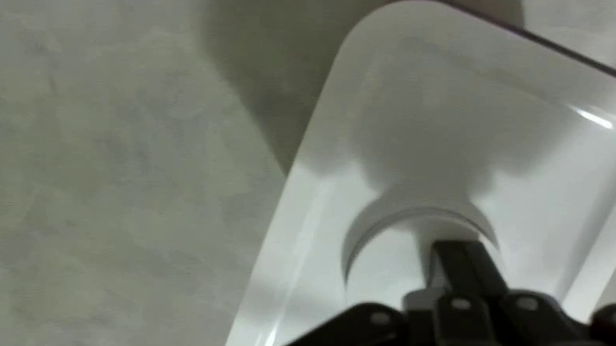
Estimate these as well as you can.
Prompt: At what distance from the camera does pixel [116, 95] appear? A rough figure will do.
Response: 364 mm

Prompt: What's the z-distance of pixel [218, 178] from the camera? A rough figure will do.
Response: 370 mm

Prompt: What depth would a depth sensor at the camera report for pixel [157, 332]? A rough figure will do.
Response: 413 mm

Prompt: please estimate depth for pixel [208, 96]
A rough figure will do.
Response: 354 mm

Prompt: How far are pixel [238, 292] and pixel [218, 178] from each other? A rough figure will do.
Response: 82 mm

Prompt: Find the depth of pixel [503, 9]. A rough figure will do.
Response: 310 mm

